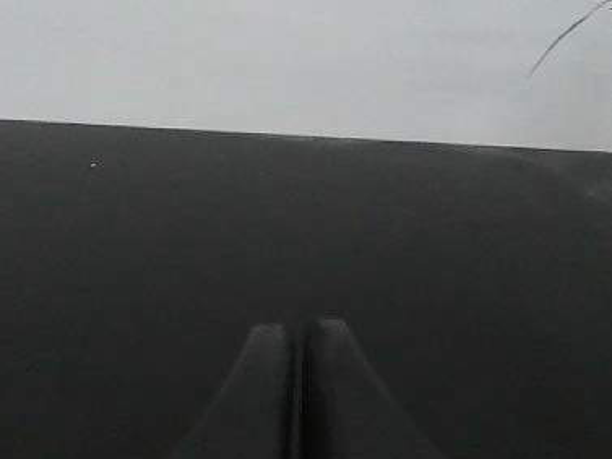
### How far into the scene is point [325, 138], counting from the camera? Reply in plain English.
Close to 34.6 inches.

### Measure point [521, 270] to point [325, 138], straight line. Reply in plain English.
I get 12.8 inches.

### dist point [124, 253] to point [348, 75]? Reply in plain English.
Straight line: 14.7 inches.

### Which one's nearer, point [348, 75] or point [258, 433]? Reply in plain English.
It's point [258, 433].

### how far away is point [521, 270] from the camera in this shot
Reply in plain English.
Point [521, 270] sits about 24.4 inches away.

